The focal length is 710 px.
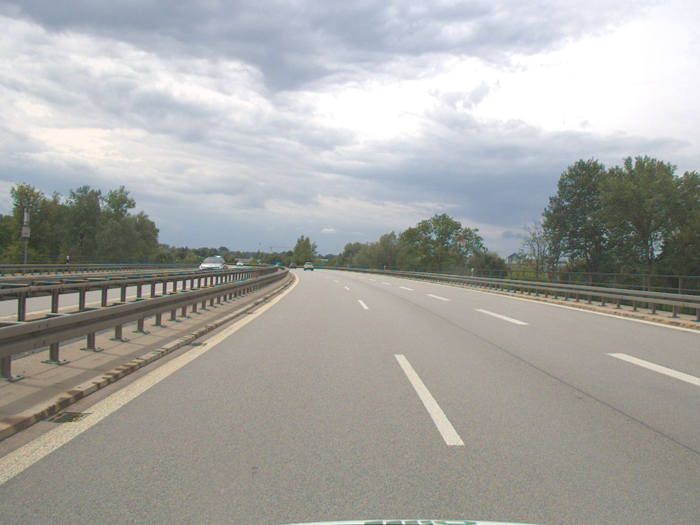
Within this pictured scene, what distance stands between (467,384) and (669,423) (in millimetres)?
2731

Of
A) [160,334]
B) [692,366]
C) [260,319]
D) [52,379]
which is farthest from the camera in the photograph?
[260,319]

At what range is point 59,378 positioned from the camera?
8.48 m

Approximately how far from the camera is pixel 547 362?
36.4 feet

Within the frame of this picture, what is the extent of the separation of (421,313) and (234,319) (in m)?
6.06

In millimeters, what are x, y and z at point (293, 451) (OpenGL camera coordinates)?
(-459, -1461, -5777)

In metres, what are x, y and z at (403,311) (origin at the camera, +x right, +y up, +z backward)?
(1.69, -1.49, -22.43)

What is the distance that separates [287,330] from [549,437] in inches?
399

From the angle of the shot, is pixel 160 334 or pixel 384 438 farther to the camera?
pixel 160 334

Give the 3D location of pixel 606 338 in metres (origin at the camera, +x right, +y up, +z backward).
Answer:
(5.34, -1.51, -14.49)

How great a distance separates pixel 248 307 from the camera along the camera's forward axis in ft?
75.1

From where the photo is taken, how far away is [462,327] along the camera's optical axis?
1731cm

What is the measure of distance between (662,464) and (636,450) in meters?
0.43

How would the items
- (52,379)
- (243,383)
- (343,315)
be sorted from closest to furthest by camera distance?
1. (52,379)
2. (243,383)
3. (343,315)

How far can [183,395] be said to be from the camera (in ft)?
26.9

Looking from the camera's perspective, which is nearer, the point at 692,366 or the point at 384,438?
the point at 384,438

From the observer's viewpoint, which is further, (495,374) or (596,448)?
(495,374)

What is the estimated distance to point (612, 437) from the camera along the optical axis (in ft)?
20.4

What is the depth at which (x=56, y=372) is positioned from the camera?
29.1ft

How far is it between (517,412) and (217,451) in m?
3.21

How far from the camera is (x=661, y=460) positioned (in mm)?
5491

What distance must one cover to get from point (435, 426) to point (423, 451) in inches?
40.1

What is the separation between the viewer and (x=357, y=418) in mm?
6973
